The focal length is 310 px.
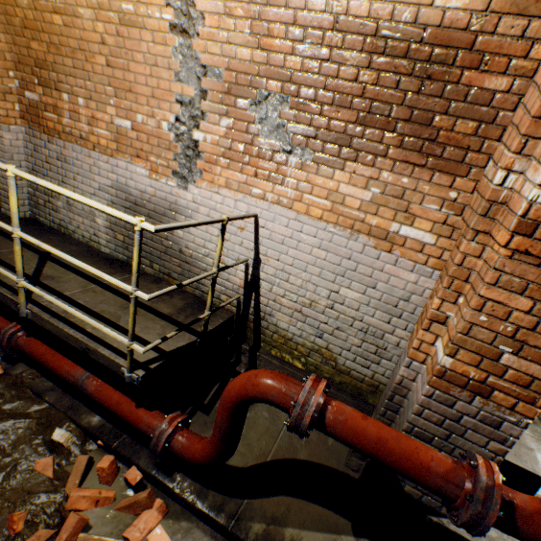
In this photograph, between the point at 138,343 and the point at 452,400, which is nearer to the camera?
the point at 452,400

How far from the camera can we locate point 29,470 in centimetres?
246

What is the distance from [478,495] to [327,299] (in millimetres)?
1904

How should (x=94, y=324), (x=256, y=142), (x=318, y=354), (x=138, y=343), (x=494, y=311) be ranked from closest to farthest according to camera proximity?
(x=494, y=311)
(x=94, y=324)
(x=138, y=343)
(x=256, y=142)
(x=318, y=354)

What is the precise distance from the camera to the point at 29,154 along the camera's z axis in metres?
4.58

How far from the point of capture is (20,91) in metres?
4.29

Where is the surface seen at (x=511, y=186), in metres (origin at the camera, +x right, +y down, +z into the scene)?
(1.51, -0.52, 1.88)

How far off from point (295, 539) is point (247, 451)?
807 millimetres

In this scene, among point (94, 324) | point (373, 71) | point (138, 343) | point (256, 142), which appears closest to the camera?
point (373, 71)

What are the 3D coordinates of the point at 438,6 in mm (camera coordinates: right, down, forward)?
(1035, -1611, 1909)

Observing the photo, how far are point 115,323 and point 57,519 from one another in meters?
1.52

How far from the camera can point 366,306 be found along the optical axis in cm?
294

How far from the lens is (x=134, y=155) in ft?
12.2

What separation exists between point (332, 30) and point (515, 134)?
1.45 metres

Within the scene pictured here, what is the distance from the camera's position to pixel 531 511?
4.74 feet

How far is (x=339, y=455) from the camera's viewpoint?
2.92 metres

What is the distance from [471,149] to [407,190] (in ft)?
1.65

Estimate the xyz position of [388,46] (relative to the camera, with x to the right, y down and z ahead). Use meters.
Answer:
(0.82, -1.55, 2.17)

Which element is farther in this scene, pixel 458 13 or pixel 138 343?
pixel 138 343

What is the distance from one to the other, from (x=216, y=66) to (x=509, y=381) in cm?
343

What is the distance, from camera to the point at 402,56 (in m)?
2.15

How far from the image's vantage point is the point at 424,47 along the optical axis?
2.07 meters

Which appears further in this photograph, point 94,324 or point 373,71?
point 94,324
